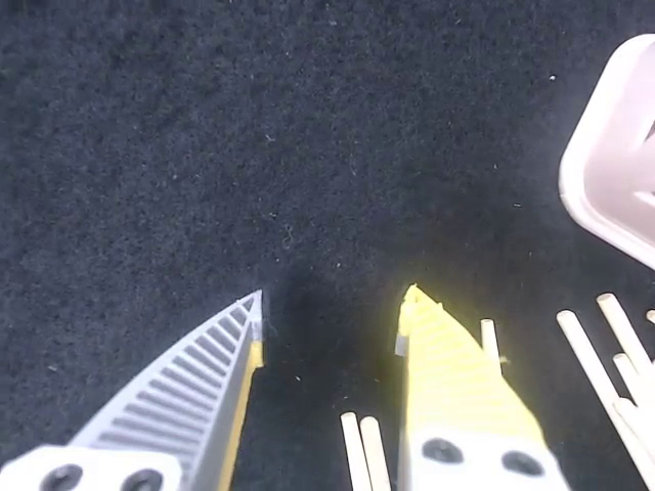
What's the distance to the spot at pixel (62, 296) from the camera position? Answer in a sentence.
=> Along the camera's viewing axis, the spot at pixel (62, 296) is 12.9 cm out.
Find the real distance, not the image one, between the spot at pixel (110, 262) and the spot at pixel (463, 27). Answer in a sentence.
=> The segment joining the spot at pixel (110, 262) and the spot at pixel (463, 27) has a length of 13.2 cm.
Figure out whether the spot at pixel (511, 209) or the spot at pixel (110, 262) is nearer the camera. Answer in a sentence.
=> In the depth comparison of the spot at pixel (110, 262) and the spot at pixel (511, 209), the closer one is the spot at pixel (110, 262).
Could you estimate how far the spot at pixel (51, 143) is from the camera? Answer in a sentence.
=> The camera's distance to the spot at pixel (51, 143) comes out to 12.9 cm.
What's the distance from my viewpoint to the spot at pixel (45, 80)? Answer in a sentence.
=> The spot at pixel (45, 80) is at a depth of 12.9 cm.
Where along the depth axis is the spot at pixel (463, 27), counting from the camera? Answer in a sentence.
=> The spot at pixel (463, 27) has a depth from the camera of 15.3 cm.
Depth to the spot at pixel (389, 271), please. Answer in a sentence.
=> The photo places the spot at pixel (389, 271) at a depth of 14.7 cm.
